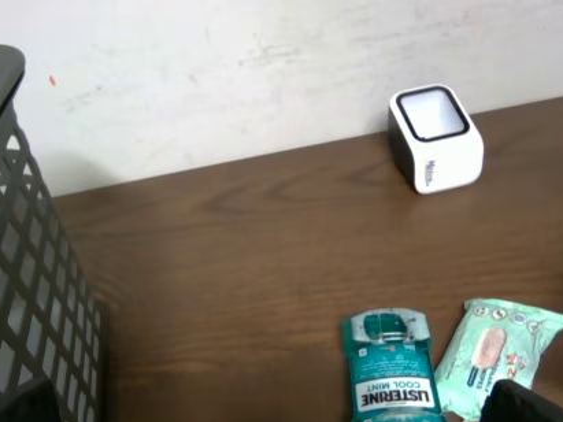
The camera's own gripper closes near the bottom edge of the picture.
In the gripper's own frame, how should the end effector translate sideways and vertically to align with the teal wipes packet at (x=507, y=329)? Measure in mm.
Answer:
right 203 mm; down 154 mm
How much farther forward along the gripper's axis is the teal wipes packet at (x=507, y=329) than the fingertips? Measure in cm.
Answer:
23.4 cm
